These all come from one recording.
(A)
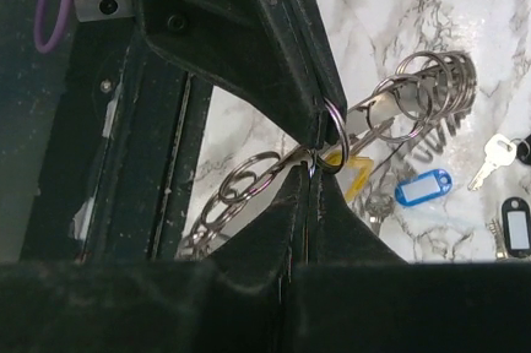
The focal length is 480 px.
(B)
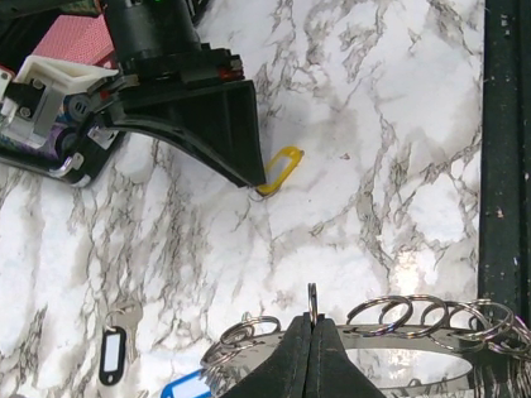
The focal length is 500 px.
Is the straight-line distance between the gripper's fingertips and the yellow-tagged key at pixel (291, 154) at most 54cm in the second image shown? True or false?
True
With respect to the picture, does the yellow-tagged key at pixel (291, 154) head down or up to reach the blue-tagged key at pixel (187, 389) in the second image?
down
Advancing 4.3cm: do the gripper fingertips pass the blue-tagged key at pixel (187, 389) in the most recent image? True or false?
False
